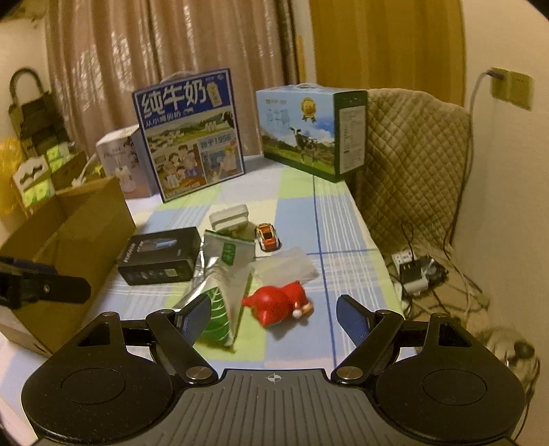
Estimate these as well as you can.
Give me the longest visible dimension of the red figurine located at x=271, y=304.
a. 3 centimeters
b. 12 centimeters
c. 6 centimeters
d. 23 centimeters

c

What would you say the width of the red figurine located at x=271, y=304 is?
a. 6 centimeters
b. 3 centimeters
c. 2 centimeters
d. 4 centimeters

d

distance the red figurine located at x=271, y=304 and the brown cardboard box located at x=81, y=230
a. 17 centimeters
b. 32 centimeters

b

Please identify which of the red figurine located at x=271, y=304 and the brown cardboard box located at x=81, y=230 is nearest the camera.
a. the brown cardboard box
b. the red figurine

b

